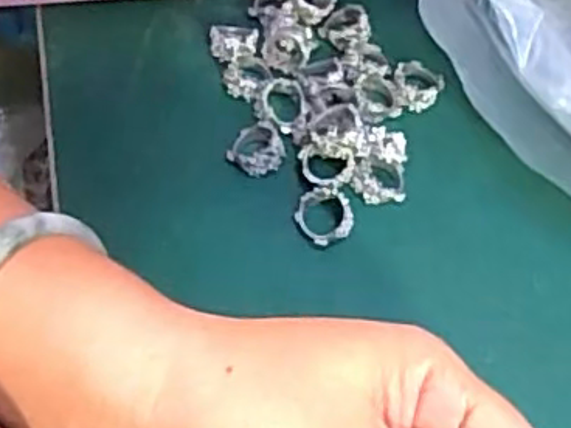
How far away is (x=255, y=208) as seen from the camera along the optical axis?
36.6 cm

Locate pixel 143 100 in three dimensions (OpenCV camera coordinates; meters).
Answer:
(-0.063, -0.050, 0.387)

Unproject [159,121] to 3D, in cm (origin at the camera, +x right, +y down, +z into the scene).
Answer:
(-5.5, -4.0, 38.2)

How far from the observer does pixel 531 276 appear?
35.7cm

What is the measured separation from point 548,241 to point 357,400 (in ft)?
0.590

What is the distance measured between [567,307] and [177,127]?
174mm

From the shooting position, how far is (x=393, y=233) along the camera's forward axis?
0.366 metres

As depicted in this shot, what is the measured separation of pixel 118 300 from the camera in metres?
0.243

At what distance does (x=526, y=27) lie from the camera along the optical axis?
34.0cm

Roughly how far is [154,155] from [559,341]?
17.7cm

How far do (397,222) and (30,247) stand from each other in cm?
16.6

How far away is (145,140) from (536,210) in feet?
0.545

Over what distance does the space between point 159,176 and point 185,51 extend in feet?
0.226

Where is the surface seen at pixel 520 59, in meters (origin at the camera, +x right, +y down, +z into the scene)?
(0.090, -0.060, 0.341)

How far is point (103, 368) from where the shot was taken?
227 millimetres

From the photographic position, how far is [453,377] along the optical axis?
0.746 feet

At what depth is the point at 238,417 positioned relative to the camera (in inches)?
8.23

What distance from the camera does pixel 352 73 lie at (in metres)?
0.393
